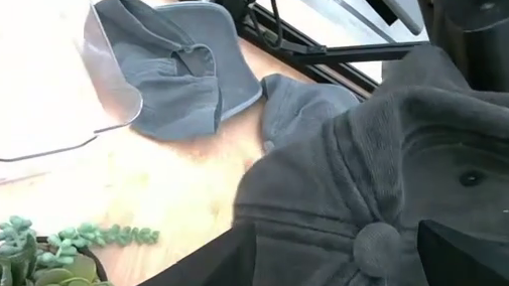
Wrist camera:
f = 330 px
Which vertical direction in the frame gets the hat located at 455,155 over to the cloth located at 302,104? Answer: Up.
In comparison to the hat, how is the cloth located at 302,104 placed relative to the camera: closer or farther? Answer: Farther.
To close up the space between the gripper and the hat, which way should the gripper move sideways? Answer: Right.
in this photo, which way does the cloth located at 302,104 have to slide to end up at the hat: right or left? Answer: Right.
